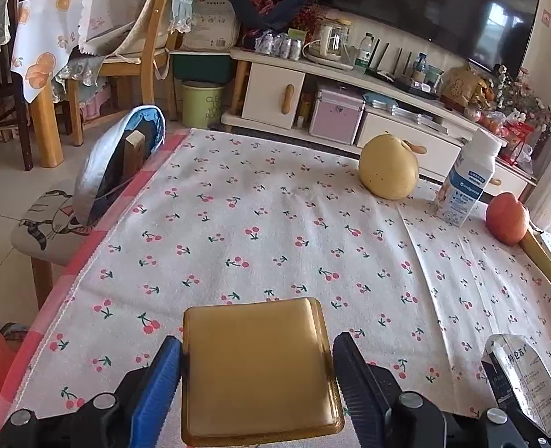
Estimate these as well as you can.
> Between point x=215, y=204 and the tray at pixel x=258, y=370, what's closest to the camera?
The tray at pixel x=258, y=370
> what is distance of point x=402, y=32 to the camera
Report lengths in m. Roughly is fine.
1.31 metres
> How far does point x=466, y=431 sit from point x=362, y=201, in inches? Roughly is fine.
13 inches
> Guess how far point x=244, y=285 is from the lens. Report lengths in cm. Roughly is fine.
23 centimetres
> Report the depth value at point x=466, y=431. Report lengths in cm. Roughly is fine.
6 centimetres
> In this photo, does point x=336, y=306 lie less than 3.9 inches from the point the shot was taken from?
Nope
